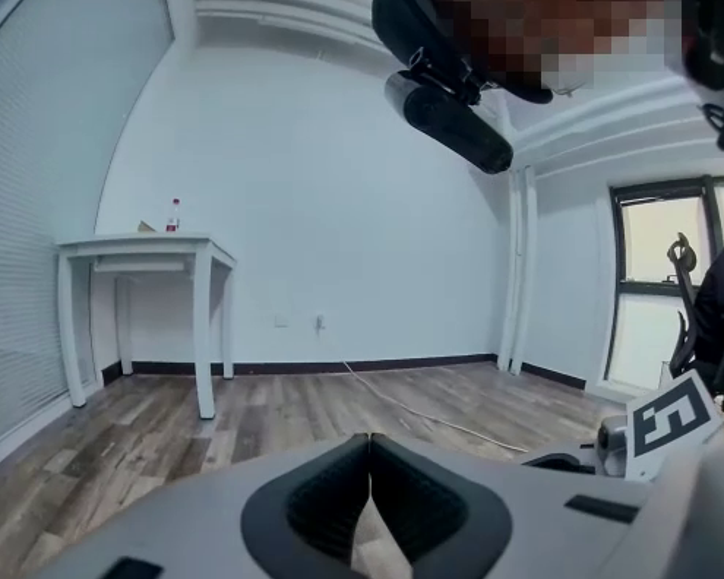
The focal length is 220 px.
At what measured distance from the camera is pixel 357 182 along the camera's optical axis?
165.0 cm

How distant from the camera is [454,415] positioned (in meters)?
0.974

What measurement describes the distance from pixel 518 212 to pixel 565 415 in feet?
6.046

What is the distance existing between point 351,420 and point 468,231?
6.532 ft

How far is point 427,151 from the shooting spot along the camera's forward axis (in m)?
1.894

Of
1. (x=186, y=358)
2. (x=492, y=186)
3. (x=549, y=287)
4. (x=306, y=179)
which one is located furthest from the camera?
(x=492, y=186)

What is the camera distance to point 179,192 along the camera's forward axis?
118.4 cm

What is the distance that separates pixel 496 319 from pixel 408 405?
1726mm

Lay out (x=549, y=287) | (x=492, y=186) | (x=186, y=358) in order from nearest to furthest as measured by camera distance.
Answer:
(x=186, y=358)
(x=549, y=287)
(x=492, y=186)

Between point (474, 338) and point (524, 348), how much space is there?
0.508 meters

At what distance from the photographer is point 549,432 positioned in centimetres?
74.3

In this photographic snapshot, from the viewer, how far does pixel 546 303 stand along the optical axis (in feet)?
5.604

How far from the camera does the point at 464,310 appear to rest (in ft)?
6.686

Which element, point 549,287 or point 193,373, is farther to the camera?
point 549,287

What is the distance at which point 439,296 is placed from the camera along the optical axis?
6.295 feet

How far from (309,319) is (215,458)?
3.455 ft

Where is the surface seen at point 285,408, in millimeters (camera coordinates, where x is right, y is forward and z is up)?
(-379, 955, -576)

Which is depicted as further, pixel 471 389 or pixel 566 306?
pixel 566 306

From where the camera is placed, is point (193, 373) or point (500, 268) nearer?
point (193, 373)

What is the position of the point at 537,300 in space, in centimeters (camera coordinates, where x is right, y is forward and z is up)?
(168.5, 179.4, -6.0)

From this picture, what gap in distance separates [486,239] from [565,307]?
1.036 metres

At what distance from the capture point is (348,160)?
162.5 centimetres

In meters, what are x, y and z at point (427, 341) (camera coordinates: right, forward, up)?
(0.587, 1.877, -0.455)
